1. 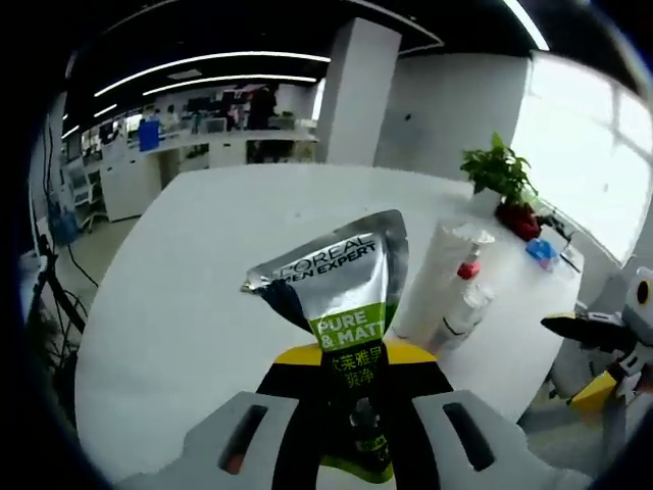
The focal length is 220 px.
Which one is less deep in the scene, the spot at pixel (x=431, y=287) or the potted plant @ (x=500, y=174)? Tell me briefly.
the spot at pixel (x=431, y=287)
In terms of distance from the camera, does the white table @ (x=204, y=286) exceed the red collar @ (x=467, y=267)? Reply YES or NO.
YES
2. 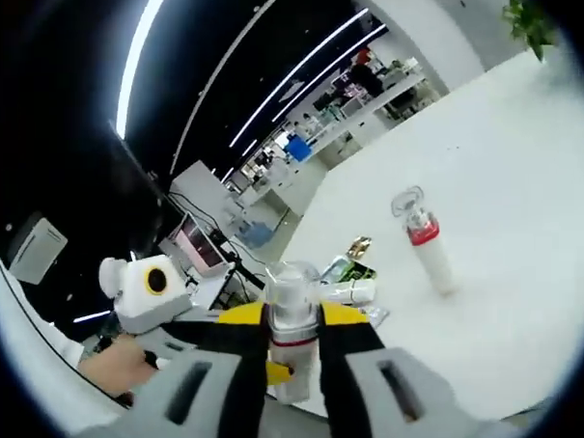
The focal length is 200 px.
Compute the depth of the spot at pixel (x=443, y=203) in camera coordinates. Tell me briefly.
0.333 m.
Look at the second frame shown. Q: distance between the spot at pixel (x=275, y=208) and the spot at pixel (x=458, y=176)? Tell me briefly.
Just about 3.851 m.
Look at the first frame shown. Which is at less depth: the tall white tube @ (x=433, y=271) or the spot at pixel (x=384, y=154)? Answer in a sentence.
The tall white tube @ (x=433, y=271) sits closer.
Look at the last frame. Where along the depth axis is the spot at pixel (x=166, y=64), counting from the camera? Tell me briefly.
Close to 1.512 m.
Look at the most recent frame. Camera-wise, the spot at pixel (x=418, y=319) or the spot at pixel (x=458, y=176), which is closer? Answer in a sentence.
The spot at pixel (x=418, y=319) is closest.
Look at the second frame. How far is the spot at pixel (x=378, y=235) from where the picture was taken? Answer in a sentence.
It's roughly 0.441 m from the lens.
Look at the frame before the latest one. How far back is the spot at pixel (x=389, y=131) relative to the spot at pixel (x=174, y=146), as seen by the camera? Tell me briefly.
Just about 1.458 m.
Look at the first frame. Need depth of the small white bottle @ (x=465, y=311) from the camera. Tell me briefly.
Close to 0.184 m.
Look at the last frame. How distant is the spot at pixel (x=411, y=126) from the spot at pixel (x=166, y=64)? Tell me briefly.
Close to 2.603 m.
